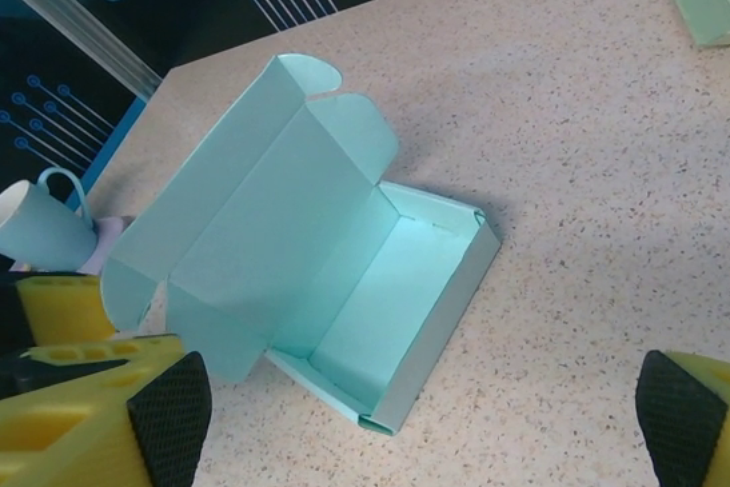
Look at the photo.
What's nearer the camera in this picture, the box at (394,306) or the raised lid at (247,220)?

The raised lid.

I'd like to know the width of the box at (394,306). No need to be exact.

Around 0.20 m, I'd say.

